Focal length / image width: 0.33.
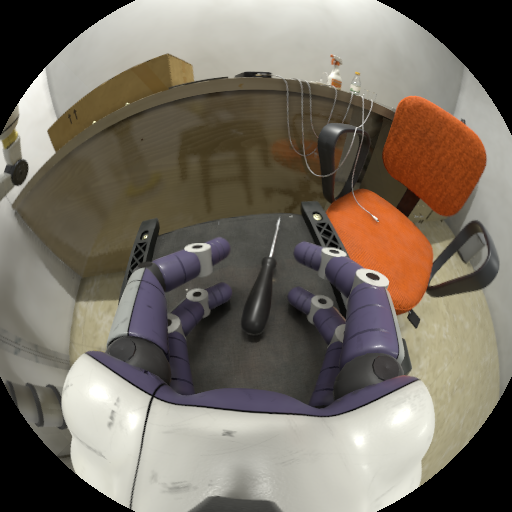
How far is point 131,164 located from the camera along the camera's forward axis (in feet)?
1.272

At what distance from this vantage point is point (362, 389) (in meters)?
0.035

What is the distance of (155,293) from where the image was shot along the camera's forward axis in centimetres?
8.4

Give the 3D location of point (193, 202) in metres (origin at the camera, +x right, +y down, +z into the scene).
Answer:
(-0.231, -0.198, 0.581)

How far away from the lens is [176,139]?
0.376m

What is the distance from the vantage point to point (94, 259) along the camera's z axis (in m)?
0.678

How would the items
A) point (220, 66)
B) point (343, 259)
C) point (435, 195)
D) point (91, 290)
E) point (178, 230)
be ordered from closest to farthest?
point (343, 259) < point (178, 230) < point (435, 195) < point (220, 66) < point (91, 290)

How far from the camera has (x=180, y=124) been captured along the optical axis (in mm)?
341

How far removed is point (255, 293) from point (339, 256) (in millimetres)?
109

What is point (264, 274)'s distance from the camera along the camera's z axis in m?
0.225

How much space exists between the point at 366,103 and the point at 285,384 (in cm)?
73.8

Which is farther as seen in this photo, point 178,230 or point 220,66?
point 220,66

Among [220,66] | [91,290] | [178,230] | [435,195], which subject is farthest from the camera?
[91,290]

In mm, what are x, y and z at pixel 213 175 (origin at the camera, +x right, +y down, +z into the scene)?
(-140, -266, 509)

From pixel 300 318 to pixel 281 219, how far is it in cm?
18.5

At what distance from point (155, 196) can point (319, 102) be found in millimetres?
627

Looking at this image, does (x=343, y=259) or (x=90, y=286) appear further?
(x=90, y=286)

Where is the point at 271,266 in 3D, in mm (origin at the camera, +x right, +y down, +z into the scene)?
(22, 15, 237)

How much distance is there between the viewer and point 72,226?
1.516ft

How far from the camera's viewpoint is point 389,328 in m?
0.056

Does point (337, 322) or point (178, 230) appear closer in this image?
point (337, 322)

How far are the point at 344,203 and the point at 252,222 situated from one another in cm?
35.9

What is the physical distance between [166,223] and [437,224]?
98.10 inches
